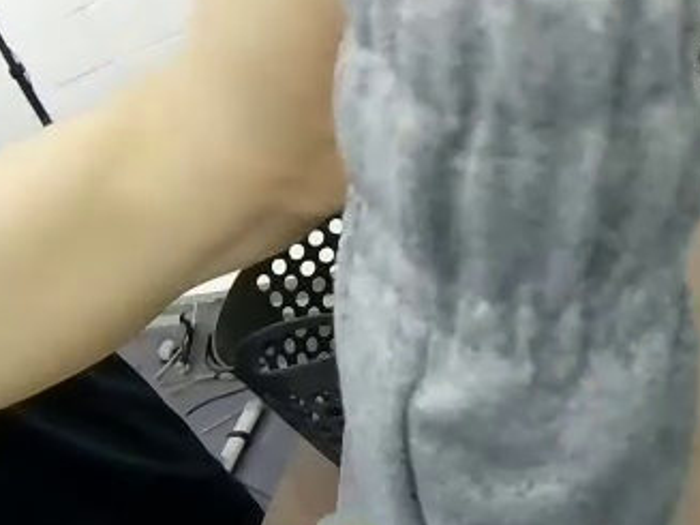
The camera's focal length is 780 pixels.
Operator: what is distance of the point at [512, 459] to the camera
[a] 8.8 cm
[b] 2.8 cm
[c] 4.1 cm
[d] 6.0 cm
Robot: a
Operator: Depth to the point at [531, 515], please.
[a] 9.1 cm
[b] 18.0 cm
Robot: a
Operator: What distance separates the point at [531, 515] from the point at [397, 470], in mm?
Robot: 18 mm
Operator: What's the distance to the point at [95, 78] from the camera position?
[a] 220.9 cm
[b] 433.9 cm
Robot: a
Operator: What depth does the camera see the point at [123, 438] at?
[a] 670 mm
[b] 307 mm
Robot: a
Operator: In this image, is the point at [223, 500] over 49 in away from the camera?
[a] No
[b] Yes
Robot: a
